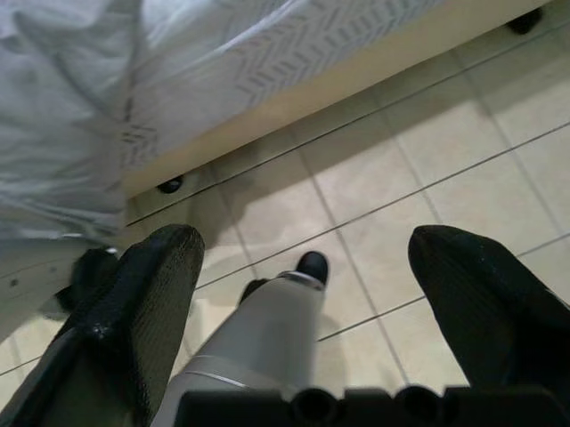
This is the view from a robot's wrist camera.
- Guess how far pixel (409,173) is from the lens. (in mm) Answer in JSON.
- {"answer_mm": 706}
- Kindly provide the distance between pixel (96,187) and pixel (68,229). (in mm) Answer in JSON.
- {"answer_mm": 63}
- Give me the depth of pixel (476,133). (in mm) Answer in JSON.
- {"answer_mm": 704}
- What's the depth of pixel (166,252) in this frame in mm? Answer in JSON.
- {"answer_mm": 80}
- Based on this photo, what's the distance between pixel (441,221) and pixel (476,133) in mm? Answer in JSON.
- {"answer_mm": 188}
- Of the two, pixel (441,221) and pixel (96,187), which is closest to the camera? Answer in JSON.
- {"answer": "pixel (96,187)"}
